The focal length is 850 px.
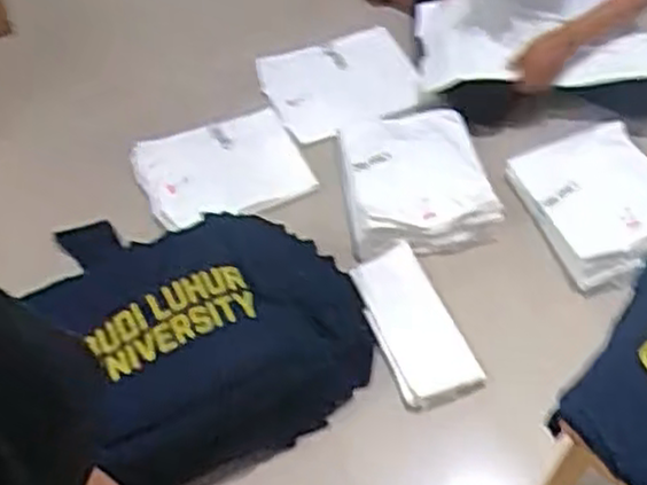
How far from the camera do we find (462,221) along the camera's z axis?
1.663 meters

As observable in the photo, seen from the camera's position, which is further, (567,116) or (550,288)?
(567,116)

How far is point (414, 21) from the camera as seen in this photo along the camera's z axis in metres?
1.974

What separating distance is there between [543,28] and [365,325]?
30.25 inches

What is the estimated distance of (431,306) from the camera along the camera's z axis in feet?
5.345

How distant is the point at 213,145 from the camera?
1.884m

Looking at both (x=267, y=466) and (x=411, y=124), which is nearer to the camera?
(x=267, y=466)

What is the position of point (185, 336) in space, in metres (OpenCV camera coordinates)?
(-0.226, 0.155, 1.438)

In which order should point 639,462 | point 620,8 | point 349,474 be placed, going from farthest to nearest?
point 620,8
point 349,474
point 639,462

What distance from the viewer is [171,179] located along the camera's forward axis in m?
1.801

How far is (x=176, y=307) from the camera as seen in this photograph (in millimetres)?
1459

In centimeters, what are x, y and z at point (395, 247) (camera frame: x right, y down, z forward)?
(14.3, 0.9, 168.1)

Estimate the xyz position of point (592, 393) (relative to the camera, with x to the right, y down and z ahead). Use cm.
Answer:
(32.7, 18.5, 100.1)

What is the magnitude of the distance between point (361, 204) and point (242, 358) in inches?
17.03

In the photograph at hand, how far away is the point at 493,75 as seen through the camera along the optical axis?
179.6cm

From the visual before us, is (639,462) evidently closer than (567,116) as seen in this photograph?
Yes

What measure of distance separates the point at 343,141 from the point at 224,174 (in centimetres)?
27.8

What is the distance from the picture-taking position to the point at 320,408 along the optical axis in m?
1.510

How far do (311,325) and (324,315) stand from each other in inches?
4.40

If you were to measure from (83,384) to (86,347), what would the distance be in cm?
6.5

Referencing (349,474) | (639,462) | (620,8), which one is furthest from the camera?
(620,8)

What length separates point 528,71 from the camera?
1.783 meters

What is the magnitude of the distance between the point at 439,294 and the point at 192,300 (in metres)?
0.482
